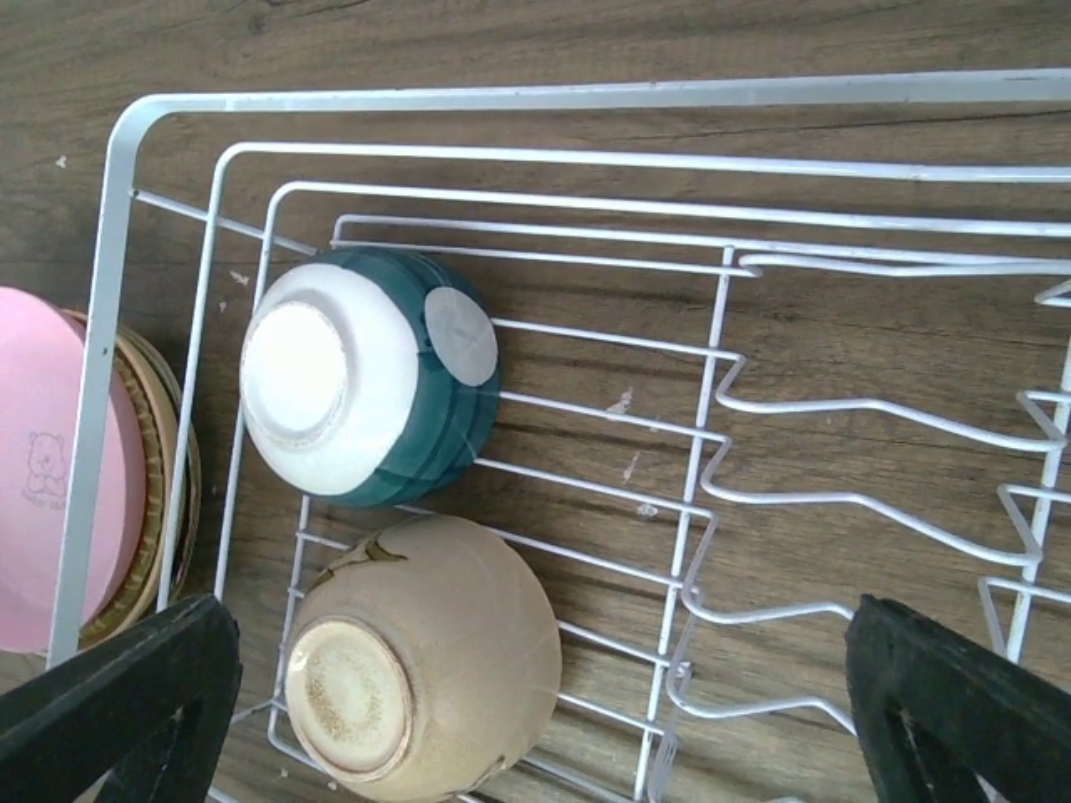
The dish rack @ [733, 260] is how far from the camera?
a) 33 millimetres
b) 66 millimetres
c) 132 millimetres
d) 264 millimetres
d
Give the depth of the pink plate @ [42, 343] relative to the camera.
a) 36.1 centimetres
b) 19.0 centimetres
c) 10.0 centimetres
a
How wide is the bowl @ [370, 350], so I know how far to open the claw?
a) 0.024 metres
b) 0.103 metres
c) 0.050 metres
b
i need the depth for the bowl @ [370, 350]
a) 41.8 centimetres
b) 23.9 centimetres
b
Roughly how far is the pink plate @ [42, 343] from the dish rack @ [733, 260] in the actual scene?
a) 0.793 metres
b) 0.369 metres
b
